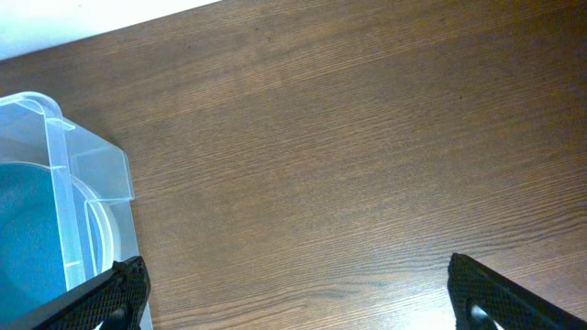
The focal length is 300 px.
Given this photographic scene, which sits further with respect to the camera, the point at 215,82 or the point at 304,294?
the point at 215,82

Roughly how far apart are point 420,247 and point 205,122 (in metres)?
0.308

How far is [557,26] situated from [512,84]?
0.104 m

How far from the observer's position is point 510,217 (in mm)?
353

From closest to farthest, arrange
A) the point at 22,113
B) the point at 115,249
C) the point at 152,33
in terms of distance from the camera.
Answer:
1. the point at 22,113
2. the point at 115,249
3. the point at 152,33

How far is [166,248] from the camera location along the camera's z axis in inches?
14.33

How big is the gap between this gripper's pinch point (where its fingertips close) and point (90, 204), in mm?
272

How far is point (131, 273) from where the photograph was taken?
8.8 centimetres

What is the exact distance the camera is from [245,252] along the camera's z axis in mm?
360

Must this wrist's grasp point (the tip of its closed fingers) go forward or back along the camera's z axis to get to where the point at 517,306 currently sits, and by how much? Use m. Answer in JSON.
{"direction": "back", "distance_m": 0.030}

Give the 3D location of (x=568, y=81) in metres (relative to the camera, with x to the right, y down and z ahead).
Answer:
(0.354, -0.106, 0.376)

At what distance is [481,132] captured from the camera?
0.371 meters

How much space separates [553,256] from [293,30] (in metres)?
0.422

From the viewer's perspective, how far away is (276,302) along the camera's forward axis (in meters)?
0.349

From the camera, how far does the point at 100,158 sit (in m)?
0.320

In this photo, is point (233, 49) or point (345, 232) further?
point (233, 49)

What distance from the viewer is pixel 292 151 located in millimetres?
377

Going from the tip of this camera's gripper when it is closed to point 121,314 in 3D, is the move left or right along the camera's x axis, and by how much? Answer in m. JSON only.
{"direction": "left", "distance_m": 0.048}

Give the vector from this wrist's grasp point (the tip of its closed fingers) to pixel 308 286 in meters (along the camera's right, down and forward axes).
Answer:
(0.021, 0.110, 0.256)

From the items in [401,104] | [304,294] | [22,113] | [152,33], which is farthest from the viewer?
[152,33]

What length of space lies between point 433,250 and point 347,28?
11.99 inches

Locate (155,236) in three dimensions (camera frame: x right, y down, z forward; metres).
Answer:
(-0.168, 0.091, 0.367)

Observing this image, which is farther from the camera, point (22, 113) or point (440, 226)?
point (440, 226)

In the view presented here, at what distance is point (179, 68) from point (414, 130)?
12.61 inches

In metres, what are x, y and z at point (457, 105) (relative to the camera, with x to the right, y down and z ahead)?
(0.212, -0.074, 0.377)

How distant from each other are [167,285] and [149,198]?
109 millimetres

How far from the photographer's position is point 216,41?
1.331 feet
